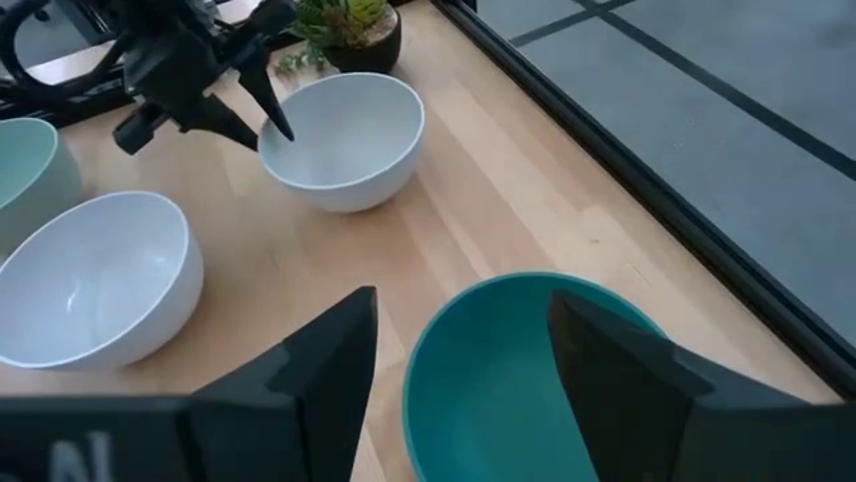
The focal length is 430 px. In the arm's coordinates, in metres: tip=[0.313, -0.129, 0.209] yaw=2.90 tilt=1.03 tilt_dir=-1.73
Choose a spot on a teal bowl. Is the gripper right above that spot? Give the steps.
Teal bowl: pixel (491, 430)
Going straight down, the gripper lands at: (486, 466)
Error right in the image ≈ 0.004 m
Error up in the image ≈ 0.021 m
Image right, in the arm's axes = (cos(yaw), sin(yaw)) = (cos(2.90), sin(2.90)) = (-0.971, 0.239)
Image up, in the arm's axes = (-sin(yaw), cos(yaw)) = (-0.239, -0.971)
Move = error right × image right + error up × image up = 0.004 × (-0.971, 0.239) + 0.021 × (-0.239, -0.971) = (-0.009, -0.019) m
Goal = tip + move = (0.313, -0.129) + (-0.009, -0.019) = (0.304, -0.148) m
Length of the move = √((-0.009)² + (-0.019)²) = 0.021 m
Lined up (within 0.02 m)? 0.021 ≥ 0.02, so no
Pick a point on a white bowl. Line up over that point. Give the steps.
White bowl: pixel (102, 275)
Going straight down, the gripper lands at: (486, 466)
Error right in the image ≈ -0.321 m
Error up in the image ≈ 0.150 m
Image right, in the arm's axes = (cos(yaw), sin(yaw)) = (cos(2.90), sin(2.90)) = (-0.971, 0.239)
Image up, in the arm's axes = (-sin(yaw), cos(yaw)) = (-0.239, -0.971)
Move = error right × image right + error up × image up = -0.321 × (-0.971, 0.239) + 0.150 × (-0.239, -0.971) = (0.276, -0.222) m
Goal = tip + move = (0.313, -0.129) + (0.276, -0.222) = (0.589, -0.351) m
Length of the move = √(0.276² + (-0.222)²) = 0.354 m
Lined up before the move (within 0.02 m)? 0.354 ≥ 0.02, so no
